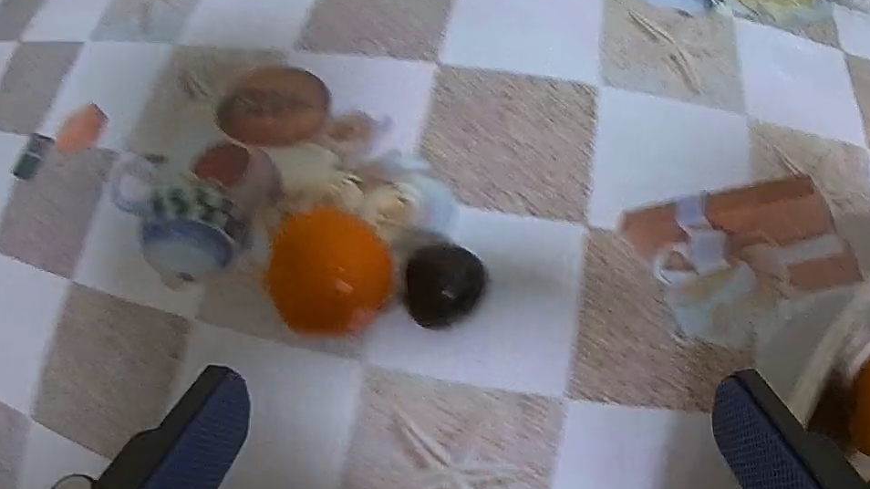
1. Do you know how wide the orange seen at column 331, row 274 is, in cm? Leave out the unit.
3.9
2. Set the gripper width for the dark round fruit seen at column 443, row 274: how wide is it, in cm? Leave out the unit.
2.5
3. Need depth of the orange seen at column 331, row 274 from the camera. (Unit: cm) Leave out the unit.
15.7
